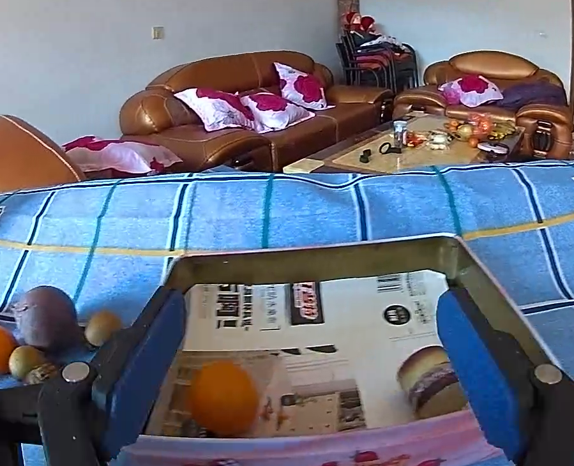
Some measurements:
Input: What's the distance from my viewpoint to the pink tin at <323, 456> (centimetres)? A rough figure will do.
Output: I'd say 14 cm.
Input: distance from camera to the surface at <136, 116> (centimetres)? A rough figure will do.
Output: Approximately 224 cm.
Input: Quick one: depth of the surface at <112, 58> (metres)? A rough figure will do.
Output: Close to 2.17 m.
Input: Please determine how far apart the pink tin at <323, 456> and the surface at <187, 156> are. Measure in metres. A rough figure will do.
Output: Somewhere around 1.87 m.
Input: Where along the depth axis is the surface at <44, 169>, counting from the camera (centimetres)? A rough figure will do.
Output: I'd say 95 cm.
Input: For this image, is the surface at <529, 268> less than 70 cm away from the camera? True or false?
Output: True.
